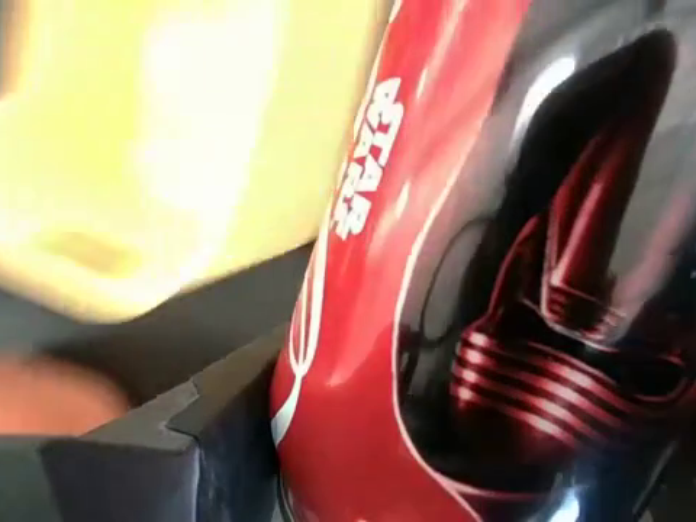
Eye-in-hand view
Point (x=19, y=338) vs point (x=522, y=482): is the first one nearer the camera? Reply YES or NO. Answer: NO.
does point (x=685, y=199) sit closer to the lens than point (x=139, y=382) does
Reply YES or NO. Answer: YES.
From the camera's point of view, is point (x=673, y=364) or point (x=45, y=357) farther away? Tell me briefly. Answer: Farther: point (x=45, y=357)
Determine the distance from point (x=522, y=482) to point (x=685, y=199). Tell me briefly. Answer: Best guess: 4.0 centimeters.
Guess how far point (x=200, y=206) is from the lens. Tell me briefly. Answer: 29.8 centimeters.
